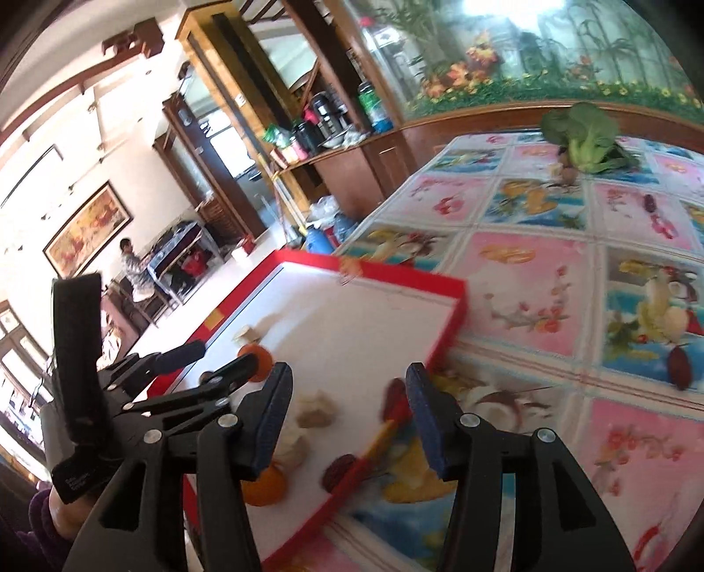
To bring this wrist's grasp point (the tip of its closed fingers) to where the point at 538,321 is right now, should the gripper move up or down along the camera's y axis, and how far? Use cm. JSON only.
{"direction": "up", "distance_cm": 2.0}

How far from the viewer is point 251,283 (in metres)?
0.334

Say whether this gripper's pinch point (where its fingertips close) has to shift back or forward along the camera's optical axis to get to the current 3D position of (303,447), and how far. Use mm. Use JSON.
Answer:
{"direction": "forward", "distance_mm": 24}

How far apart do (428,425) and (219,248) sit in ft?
14.283

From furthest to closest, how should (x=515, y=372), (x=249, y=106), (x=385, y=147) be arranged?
(x=249, y=106)
(x=385, y=147)
(x=515, y=372)

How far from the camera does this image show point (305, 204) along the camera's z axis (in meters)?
2.057

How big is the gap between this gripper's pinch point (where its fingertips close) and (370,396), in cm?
5.8

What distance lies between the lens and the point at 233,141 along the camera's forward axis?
433.7cm

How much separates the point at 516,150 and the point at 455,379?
448 millimetres

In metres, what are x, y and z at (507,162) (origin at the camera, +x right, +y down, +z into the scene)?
(0.261, -0.222, 0.350)

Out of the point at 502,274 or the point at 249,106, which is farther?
the point at 249,106

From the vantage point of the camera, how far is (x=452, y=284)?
192mm

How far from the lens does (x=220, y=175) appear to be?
118.96 inches

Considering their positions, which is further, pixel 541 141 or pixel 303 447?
pixel 541 141

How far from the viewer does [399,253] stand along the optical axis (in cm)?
29.5

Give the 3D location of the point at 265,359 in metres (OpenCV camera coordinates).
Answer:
(-0.065, 0.049, 0.203)

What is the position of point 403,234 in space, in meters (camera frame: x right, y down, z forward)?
(0.066, -0.076, 0.317)

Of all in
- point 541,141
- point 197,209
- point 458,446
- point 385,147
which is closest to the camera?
point 458,446

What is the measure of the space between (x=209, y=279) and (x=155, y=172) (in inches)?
100.33

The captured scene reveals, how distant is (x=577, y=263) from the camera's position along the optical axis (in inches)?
6.64

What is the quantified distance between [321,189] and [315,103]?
743 mm

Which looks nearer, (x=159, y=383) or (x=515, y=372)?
(x=515, y=372)

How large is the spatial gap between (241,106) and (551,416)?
2295 mm

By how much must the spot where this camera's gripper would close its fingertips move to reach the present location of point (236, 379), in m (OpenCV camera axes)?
(-0.075, 0.017, 0.034)

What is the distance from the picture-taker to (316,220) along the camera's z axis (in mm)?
1893

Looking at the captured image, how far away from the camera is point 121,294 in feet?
10.057

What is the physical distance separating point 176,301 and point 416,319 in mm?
3990
